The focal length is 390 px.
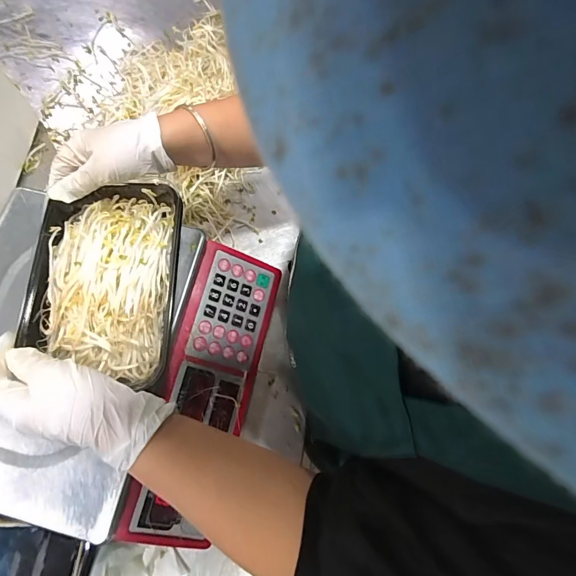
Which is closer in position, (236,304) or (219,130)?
(219,130)

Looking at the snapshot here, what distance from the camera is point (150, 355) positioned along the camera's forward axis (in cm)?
31.8

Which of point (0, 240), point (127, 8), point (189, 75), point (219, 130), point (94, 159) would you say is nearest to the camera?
point (94, 159)

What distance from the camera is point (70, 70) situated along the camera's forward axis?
56.6cm

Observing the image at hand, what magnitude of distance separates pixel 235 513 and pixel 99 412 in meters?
0.112

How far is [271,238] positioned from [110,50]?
41.4 centimetres

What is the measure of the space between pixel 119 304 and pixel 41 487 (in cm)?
17.9

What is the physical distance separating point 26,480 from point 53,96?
536mm

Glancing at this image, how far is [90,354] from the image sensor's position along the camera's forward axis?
0.302 meters

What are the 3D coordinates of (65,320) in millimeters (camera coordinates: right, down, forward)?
(-185, 26, 307)

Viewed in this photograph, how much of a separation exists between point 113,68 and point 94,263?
0.434 m

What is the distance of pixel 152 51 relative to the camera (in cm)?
57.1

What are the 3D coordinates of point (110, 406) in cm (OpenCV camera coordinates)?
(-12.1, 7.9, 25.8)

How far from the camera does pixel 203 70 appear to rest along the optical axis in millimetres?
536

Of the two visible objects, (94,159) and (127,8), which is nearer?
(94,159)

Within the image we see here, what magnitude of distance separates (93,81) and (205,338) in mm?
458

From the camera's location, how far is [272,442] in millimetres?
452

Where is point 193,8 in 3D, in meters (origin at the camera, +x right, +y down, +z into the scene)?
(-0.163, -0.478, 0.629)

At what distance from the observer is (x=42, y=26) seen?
0.588 meters

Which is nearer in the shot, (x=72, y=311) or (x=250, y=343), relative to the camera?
(x=72, y=311)

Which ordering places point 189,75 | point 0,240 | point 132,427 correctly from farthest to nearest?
1. point 189,75
2. point 0,240
3. point 132,427

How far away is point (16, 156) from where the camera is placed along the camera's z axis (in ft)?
1.663

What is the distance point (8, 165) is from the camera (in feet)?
1.631
